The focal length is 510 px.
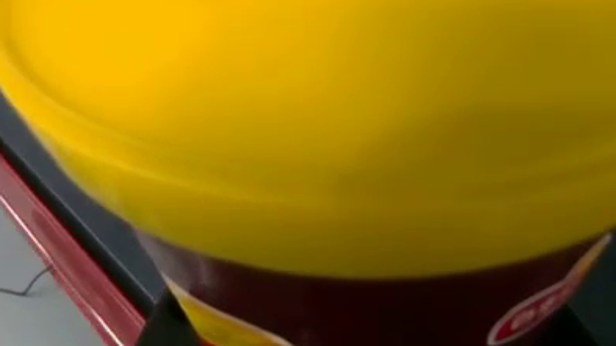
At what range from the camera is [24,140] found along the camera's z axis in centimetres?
39.8

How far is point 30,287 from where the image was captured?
4.178 feet

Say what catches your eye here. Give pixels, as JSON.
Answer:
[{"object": "yellow lid", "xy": [382, 79]}]

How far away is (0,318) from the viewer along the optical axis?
124.1 cm

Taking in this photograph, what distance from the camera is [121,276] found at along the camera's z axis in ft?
1.032
